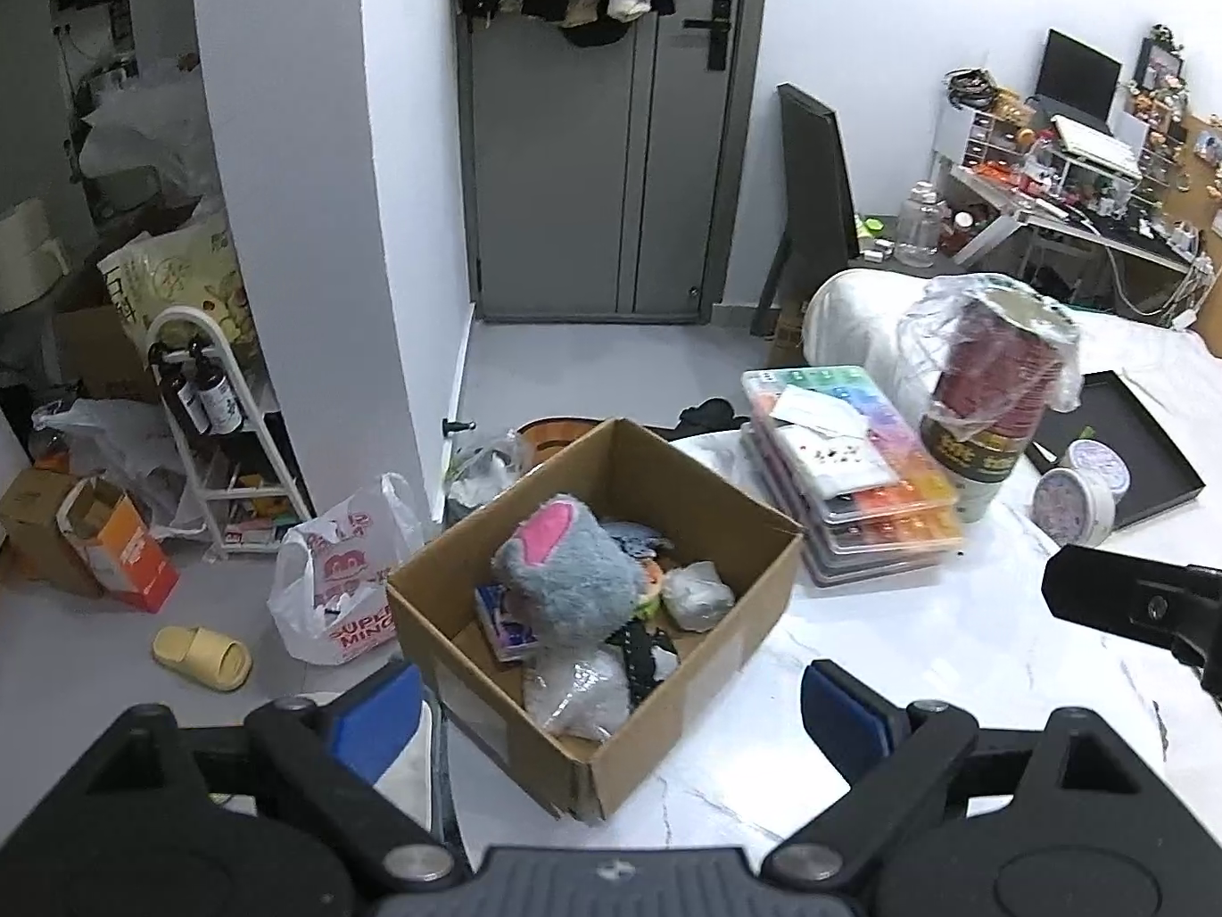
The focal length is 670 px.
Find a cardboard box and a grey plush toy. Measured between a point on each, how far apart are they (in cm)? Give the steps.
Cardboard box: at (623, 472), depth ≈ 48.1 cm
Grey plush toy: at (573, 584), depth ≈ 34.7 cm
Gap across the image ≈ 7.2 cm
Depth gap = 48.1 − 34.7 = 13.4 cm
Distance = √(gap across the image² + depth gap²) = √(7.2² + 13.4²) = 15.2 cm
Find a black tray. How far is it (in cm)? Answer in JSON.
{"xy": [1109, 415], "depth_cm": 109.3}
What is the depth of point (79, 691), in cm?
104.6
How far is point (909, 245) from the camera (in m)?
1.549
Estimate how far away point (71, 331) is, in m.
1.189
